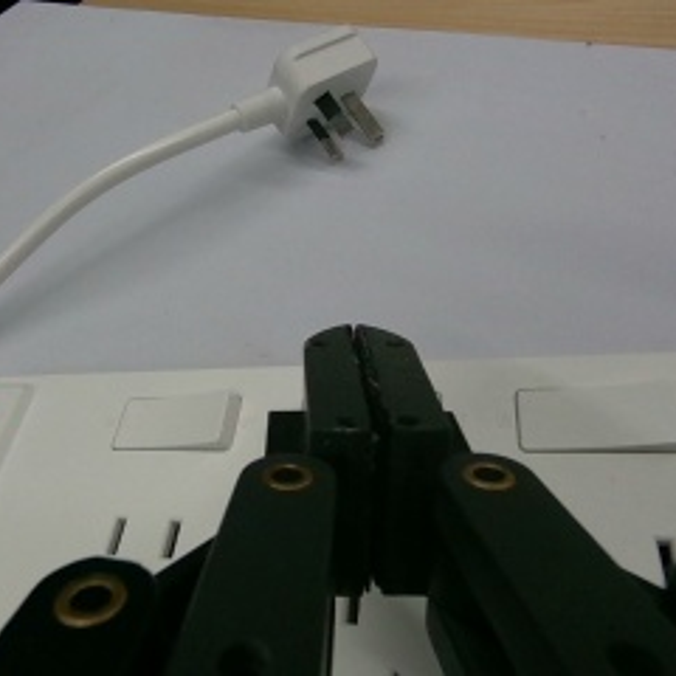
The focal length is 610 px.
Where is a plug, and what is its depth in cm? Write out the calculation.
Location: (325, 69)
Edges: (321, 36), (330, 157)
Apparent size = √((330 - 321)² + (157 - 36)²) = 121 px
Real size ≈ 4.0 cm
Depth = focal length × real size / apparent size = 610 × 4.0 / 121 = 20.2 cm
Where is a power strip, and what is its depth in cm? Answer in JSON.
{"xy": [66, 468], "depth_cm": 13.9}
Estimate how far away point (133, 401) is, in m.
0.15
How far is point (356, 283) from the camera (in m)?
0.19
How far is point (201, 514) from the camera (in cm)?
12.3
